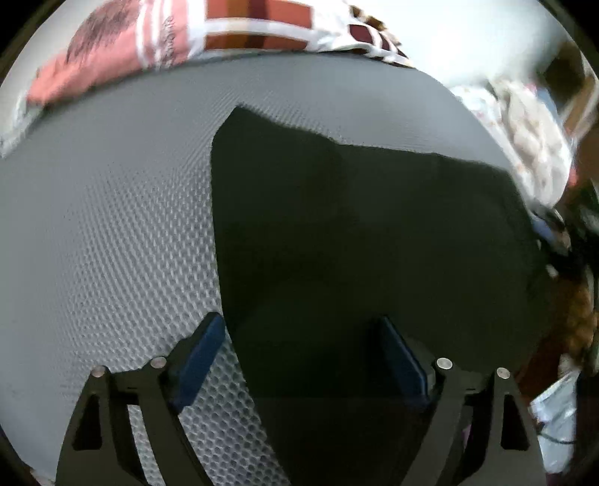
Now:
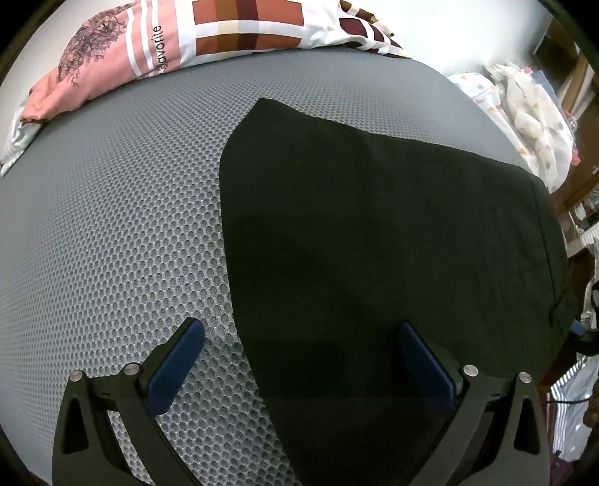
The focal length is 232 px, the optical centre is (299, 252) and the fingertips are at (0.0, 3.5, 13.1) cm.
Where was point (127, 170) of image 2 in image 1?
[127, 164]
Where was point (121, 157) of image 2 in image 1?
[122, 152]
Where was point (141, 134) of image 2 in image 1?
[143, 129]
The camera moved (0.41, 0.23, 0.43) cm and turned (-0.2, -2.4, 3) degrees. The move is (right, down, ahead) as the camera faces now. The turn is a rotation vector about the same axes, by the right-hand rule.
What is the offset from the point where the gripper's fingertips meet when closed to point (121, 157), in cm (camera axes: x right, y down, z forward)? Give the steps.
Same point in image 1: (122, 152)
Lens distortion: large, but it mostly cancels out here
Without the rotation = (122, 152) rotated by (0.2, 2.4, -3) degrees = (132, 163)
Parallax in x = 132 - 121 = 11 px
Pixels from centre = 132 - 299 = -167 px
Depth = (focal length * move right - pixels from centre * move ahead) / parallax = (232 * 0.41 - (-167) * 0.43) / 11 = (95.12 - (-71.81)) / 11 = 166.93 / 11 = 15.2 cm
Right of the camera: about -16.4 cm
Down from the camera: about -8.7 cm
From the fingertips = (right, down, depth) - fingertips = (-16.4, -8.7, 15.2) - (0.0, 3.5, 13.1) = (-16.4, -12.2, 2.1) cm
Between the fingers? no
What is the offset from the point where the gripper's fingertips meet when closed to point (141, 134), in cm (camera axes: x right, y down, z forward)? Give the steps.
Same point in image 1: (143, 129)
Lens distortion: too large to triangulate
Depth: about 16.1 cm
Right of the camera: about -15.1 cm
Down from the camera: about -11.3 cm
From the fingertips = (right, down, depth) - fingertips = (-15.1, -11.3, 16.1) - (0.0, 3.5, 13.1) = (-15.1, -14.8, 3.0) cm
Between the fingers? no
